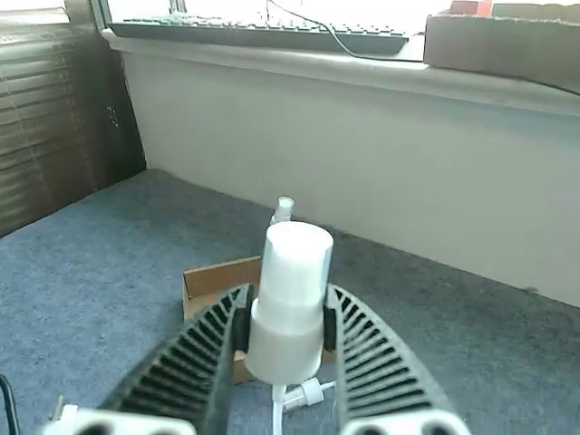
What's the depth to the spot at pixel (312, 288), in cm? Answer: 11.8
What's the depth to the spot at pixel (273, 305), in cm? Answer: 11.9
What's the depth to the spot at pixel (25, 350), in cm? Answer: 46.6
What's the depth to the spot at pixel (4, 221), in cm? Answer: 66.8
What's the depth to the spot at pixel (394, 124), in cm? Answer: 51.9
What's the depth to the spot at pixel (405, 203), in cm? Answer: 56.4
